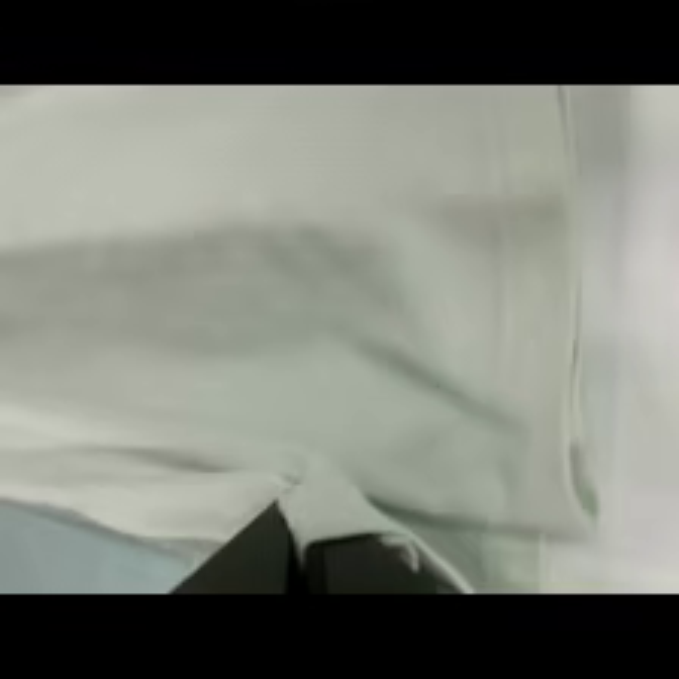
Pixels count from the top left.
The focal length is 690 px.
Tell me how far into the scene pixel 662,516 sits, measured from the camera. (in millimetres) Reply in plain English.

Pixel 662,516 has a depth from the camera of 200 mm.

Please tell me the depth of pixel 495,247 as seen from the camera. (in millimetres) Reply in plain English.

In this image, the depth of pixel 495,247 is roughly 205 mm.

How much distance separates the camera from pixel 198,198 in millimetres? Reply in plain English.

The distance from the camera to pixel 198,198 is 262 mm.

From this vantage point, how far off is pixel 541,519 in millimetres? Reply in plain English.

Relative to the camera, pixel 541,519 sits at a depth of 224 mm.

